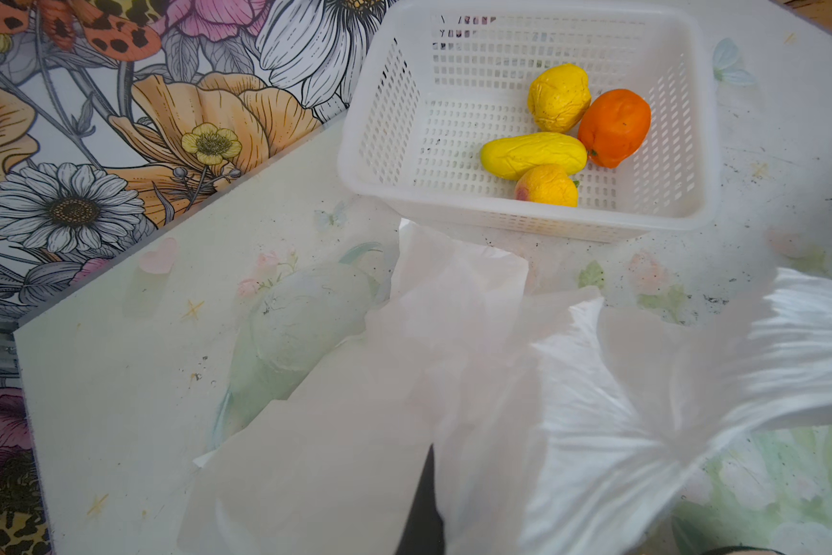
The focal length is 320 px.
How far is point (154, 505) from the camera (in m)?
0.331
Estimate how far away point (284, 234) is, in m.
0.424
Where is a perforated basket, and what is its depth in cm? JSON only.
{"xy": [455, 61], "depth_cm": 43.4}
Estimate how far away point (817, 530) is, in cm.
27.9
